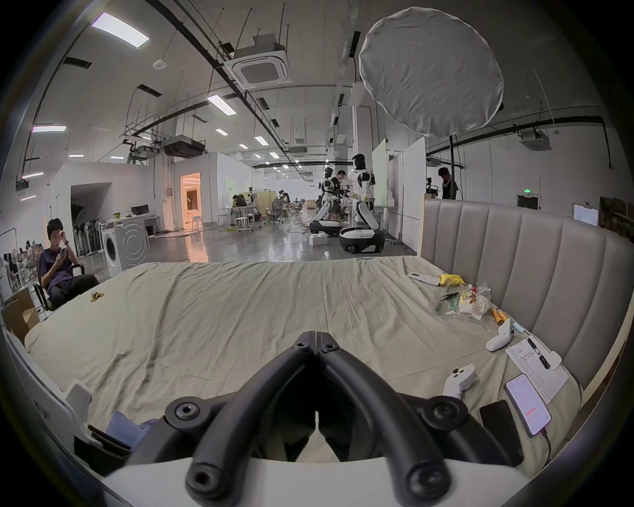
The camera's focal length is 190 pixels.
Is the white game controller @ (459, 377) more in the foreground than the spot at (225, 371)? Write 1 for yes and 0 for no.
1
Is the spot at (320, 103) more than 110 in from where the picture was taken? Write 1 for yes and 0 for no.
1
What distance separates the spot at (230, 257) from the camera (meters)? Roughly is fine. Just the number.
2.97
